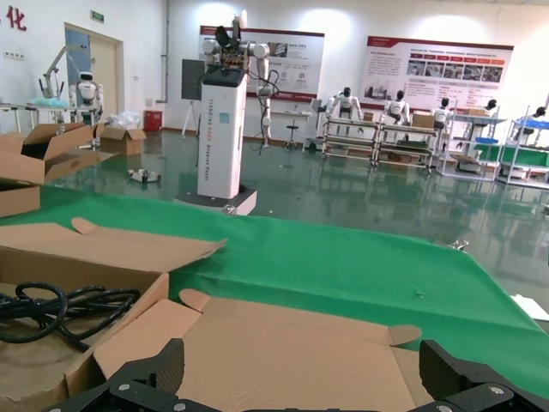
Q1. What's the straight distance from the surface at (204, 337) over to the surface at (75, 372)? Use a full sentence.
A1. The surface at (75, 372) lies at a distance from the surface at (204, 337) of about 0.14 m.

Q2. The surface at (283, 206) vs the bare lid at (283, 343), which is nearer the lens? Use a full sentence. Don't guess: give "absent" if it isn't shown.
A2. The nearer to the camera, of the surface at (283, 206) and the bare lid at (283, 343), is the bare lid at (283, 343).

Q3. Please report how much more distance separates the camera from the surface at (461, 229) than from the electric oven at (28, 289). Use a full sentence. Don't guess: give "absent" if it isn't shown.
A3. absent

